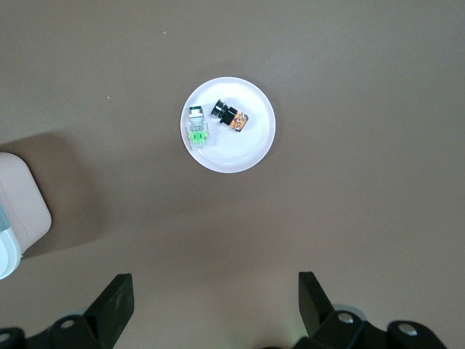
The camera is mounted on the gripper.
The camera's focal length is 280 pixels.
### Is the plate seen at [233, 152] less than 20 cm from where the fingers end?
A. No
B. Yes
A. No

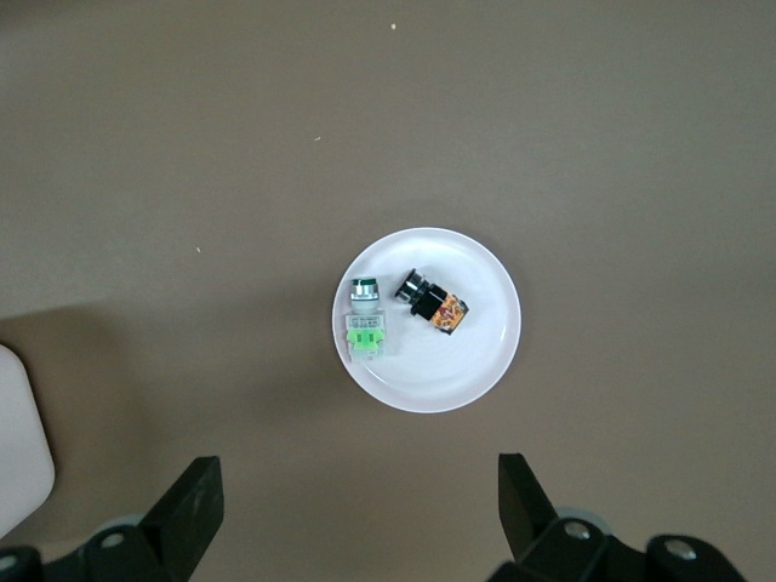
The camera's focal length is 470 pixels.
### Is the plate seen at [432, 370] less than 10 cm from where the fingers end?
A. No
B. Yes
A. No

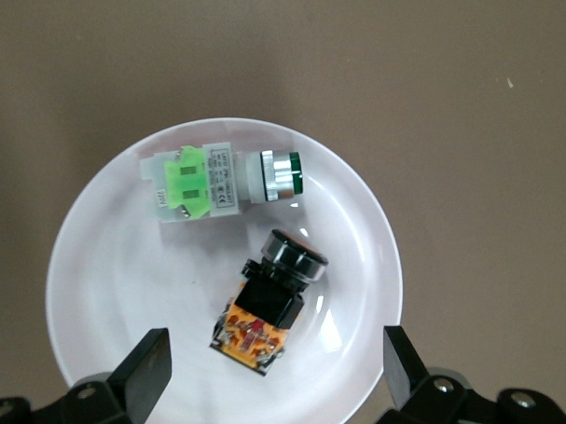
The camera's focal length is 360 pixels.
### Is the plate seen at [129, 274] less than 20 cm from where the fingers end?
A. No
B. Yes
B. Yes

